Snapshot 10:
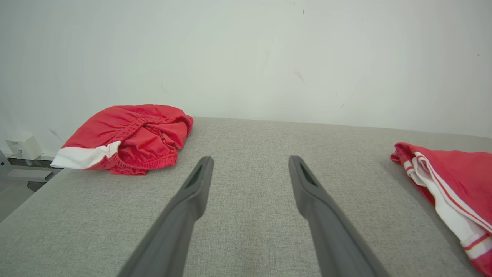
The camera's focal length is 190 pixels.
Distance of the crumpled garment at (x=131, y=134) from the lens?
273 mm.

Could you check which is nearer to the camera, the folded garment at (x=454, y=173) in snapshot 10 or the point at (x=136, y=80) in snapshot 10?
The folded garment at (x=454, y=173) in snapshot 10.

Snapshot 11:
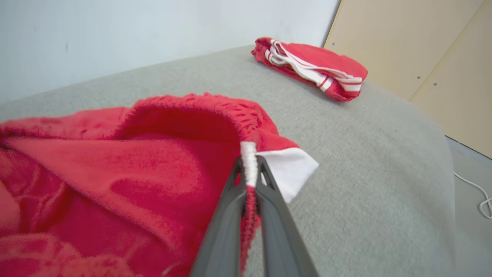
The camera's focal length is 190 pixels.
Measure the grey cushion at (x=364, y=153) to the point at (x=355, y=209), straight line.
86 mm.

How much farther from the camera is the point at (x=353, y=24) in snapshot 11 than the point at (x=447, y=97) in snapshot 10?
399 mm.

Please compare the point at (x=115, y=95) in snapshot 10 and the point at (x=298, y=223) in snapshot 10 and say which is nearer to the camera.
The point at (x=298, y=223) in snapshot 10.

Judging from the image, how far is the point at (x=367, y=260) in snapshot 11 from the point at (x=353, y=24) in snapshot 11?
1248 mm.

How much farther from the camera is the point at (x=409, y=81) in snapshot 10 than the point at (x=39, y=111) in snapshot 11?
401 mm.

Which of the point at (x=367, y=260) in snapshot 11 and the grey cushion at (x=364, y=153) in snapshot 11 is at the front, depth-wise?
The point at (x=367, y=260) in snapshot 11.

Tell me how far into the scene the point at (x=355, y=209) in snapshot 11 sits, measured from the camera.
161 mm.

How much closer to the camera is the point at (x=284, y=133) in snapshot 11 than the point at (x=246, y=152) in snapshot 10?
108 mm.

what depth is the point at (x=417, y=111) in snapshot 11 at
355 mm.

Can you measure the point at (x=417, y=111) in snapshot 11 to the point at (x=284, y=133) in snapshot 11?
329 mm.

